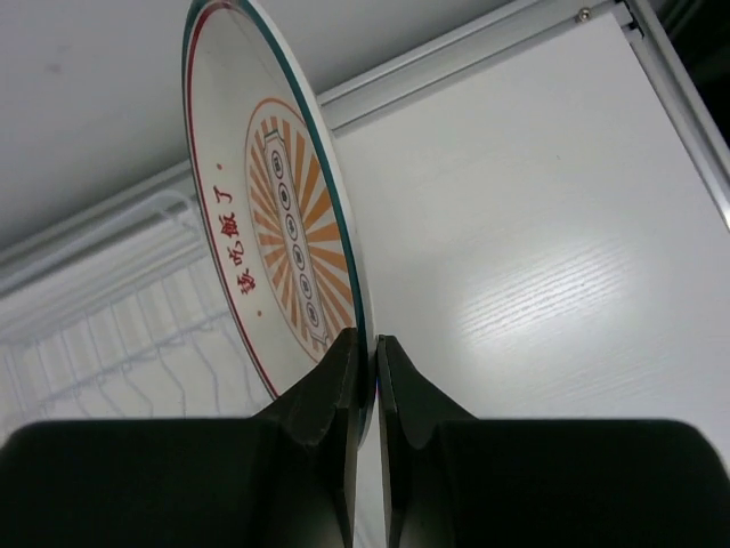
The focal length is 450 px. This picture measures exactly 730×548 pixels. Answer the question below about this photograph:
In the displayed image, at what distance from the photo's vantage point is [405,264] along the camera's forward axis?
0.42 metres

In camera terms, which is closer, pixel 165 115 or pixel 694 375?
pixel 694 375

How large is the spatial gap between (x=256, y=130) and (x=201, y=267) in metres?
0.28

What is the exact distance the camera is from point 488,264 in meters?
0.41

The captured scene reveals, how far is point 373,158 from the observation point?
431 millimetres

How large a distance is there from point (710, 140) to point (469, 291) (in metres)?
0.25

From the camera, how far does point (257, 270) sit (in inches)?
9.34

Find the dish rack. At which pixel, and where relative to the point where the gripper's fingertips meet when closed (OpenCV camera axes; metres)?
[127, 344], offset (-0.246, 0.044, 0.301)

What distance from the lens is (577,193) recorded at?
400mm

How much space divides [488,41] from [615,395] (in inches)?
13.78

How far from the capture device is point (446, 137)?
42.2 centimetres

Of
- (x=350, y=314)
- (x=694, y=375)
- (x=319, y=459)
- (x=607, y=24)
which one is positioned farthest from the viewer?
(x=607, y=24)

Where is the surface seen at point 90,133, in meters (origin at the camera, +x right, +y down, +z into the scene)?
(-0.253, -0.131, 0.398)

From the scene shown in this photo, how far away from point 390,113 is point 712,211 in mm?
299

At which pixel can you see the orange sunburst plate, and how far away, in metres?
(286, 206), 0.194 metres

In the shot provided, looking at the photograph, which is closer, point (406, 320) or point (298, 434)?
point (298, 434)

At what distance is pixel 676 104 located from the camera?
40.1cm

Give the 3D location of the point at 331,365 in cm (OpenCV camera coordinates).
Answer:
(-1.0, 2.1, 11.0)

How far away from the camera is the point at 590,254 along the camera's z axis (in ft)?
1.29
